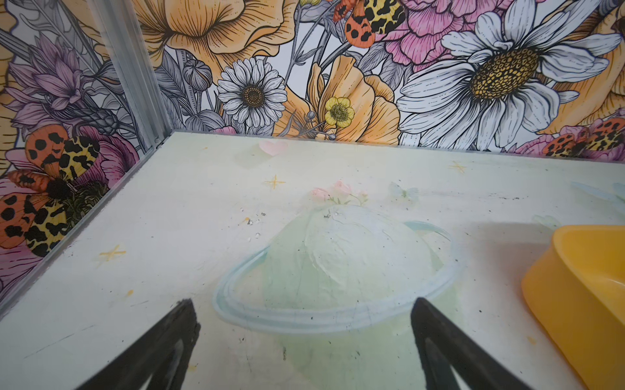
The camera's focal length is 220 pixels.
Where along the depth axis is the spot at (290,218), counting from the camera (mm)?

289mm

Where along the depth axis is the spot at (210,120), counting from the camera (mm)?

452mm

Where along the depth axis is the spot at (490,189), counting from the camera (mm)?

360mm

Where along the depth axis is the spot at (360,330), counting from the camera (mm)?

194mm

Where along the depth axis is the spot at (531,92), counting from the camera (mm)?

413mm

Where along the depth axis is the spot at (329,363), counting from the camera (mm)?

175mm

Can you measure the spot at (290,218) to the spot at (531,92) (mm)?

507mm

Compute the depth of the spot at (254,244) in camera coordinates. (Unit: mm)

256mm

